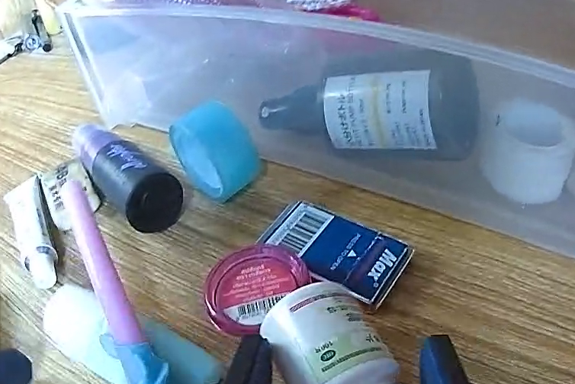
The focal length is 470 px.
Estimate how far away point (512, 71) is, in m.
0.117
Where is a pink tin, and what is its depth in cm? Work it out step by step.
Position in the image: (255, 288)
Opposite edges: (211, 321), (288, 250)
Size in pixels = sqrt((288 - 211)^2 + (321 - 250)^2) = 105 px
True size ≈ 3.5 cm
Depth = focal length * true size / size in pixels = 470 * 3.5 / 105 = 15.7 cm
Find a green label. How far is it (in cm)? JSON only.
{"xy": [344, 375], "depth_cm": 10.8}
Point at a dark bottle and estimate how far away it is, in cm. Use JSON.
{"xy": [397, 108], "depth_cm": 14.7}
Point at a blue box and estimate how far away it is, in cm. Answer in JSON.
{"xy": [344, 253], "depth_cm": 16.0}
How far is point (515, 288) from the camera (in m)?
0.154
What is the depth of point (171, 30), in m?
0.163
